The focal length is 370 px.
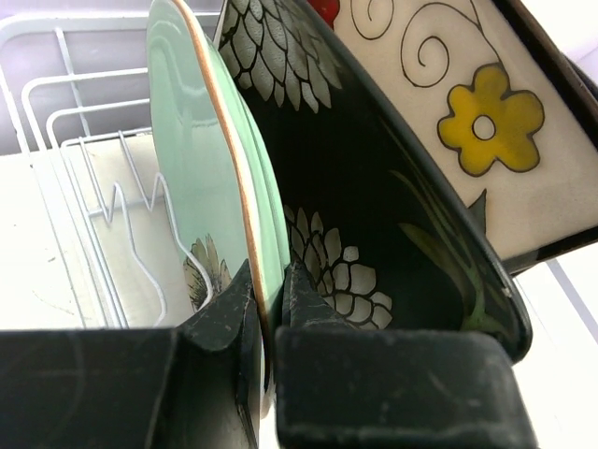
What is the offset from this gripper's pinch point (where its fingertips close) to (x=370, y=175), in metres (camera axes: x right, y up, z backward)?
(0.037, 0.038, 0.003)

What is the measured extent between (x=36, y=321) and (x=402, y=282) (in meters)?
0.23

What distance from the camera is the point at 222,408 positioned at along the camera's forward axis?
0.07m

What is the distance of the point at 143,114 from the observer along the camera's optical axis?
0.952 feet

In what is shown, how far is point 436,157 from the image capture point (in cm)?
18.4

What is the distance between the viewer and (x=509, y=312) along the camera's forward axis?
0.322 feet

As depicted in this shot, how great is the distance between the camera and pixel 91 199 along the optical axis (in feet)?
0.88

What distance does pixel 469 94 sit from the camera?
162mm

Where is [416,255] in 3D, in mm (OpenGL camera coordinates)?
(47, -10, -138)

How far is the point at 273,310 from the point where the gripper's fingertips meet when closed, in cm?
4.2

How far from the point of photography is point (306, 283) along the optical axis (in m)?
0.11

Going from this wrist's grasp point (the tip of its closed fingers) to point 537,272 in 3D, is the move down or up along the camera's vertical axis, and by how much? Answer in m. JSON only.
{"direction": "down", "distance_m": 0.036}

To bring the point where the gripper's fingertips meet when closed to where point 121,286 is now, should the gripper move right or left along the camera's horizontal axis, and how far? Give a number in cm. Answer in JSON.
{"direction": "left", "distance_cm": 11.5}

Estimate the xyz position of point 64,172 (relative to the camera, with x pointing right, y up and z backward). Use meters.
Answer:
(-0.168, 0.041, -0.267)

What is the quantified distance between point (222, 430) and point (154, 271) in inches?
8.47

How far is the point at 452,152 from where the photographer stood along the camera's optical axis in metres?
0.18

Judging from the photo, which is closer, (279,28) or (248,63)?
(279,28)

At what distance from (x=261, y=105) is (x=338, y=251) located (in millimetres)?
92

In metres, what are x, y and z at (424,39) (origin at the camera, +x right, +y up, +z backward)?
(0.063, 0.089, -0.173)

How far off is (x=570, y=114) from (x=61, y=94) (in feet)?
0.93

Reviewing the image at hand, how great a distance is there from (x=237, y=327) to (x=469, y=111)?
145 millimetres

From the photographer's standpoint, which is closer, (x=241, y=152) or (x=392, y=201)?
(x=241, y=152)

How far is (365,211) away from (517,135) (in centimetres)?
6.9

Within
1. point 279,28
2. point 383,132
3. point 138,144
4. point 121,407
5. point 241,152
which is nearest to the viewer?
point 121,407

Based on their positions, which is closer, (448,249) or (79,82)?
(448,249)

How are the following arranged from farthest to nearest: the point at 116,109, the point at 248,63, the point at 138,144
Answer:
the point at 138,144 → the point at 116,109 → the point at 248,63

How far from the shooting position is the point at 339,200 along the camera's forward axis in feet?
0.56
